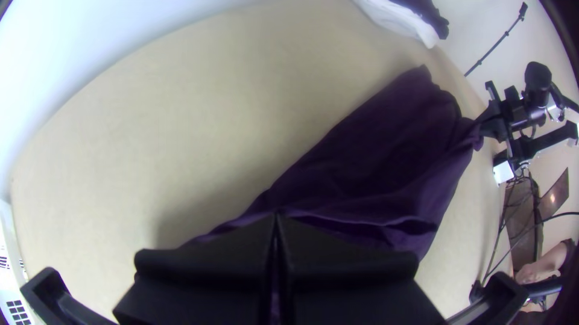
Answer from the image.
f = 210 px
**Question:** What's the depth of the spot at pixel (425,24) in this frame?
**Answer:** 36.8 centimetres

**Question:** Which sits in front relative to the camera, the spot at pixel (365,66) or the spot at pixel (265,180)?
**Answer:** the spot at pixel (265,180)

**Question:** how about the spot at pixel (193,204), is it farther than 9 centimetres from the camera
Write 1 for yes and 0 for no.
**Answer:** 1

**Question:** How far apart are the spot at pixel (129,127) and the spot at pixel (365,66) in real space, point to point?
**Answer:** 38.0 centimetres

**Question:** How far does the camera sit from the spot at pixel (129,127)?
**Answer:** 21.3 centimetres

